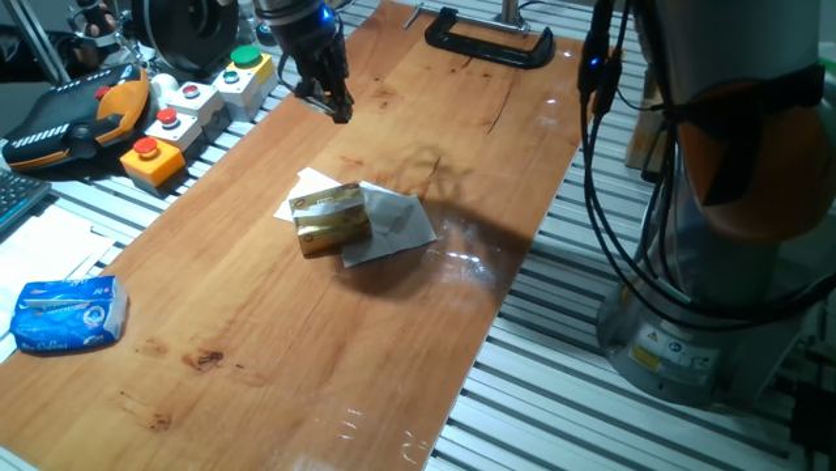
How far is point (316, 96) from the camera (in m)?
0.75
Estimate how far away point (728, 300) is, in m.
0.65
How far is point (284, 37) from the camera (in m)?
0.72
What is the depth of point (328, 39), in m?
0.73
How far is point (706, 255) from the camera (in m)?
0.66
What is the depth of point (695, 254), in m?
0.67
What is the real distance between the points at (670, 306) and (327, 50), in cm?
52.5
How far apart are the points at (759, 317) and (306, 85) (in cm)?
59.2
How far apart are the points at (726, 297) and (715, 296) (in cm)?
1.2
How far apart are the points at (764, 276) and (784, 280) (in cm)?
3.0
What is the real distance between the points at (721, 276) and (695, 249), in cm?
3.9
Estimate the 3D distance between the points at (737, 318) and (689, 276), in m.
0.07
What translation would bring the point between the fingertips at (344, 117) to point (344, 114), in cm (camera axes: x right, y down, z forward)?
0.3, 0.1, -2.2
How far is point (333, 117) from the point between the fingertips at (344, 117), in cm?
2.6
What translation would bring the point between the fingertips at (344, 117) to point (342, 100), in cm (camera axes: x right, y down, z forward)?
0.0, -2.0, -1.7
